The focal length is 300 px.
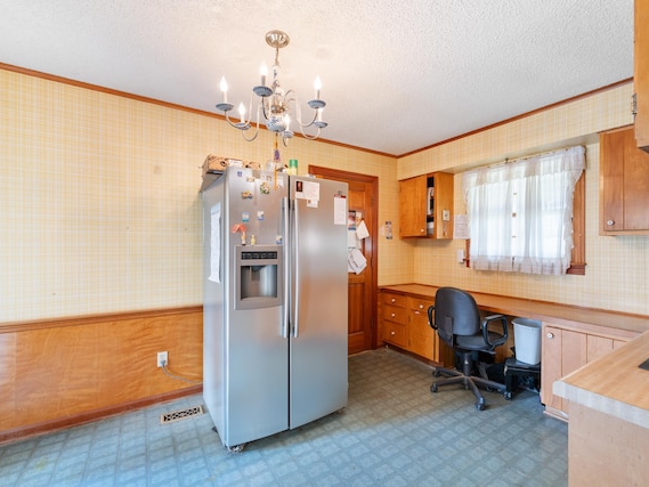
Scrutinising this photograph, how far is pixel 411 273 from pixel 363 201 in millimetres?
1278

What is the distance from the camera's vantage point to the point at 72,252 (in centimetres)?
220

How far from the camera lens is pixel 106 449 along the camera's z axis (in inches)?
76.2

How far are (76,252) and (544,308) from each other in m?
3.87

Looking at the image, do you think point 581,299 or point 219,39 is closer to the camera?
point 219,39

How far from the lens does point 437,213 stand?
12.0ft

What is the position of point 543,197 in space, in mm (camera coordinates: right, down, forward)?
(2100, -439, 2927)

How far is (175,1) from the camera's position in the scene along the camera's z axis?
1489 millimetres

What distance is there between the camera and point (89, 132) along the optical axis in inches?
89.6

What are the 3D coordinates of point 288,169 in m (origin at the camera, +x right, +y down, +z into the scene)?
(-0.28, -0.56, 2.25)

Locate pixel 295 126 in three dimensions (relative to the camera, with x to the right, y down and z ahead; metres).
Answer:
(-0.31, -1.24, 3.14)

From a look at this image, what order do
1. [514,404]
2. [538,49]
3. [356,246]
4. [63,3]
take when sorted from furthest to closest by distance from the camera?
[356,246]
[514,404]
[538,49]
[63,3]

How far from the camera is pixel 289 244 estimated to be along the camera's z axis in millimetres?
2083

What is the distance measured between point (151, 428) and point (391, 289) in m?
2.78

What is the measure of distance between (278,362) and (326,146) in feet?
8.19

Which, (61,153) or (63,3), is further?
(61,153)

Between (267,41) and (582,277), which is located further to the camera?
(582,277)

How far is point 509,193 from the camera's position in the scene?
319cm

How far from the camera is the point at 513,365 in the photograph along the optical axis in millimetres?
2701

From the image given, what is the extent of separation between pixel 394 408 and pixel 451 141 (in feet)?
9.47

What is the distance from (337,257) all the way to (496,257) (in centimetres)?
200

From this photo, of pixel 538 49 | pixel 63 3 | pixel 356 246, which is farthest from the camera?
pixel 356 246

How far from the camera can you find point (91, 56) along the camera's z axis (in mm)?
1929
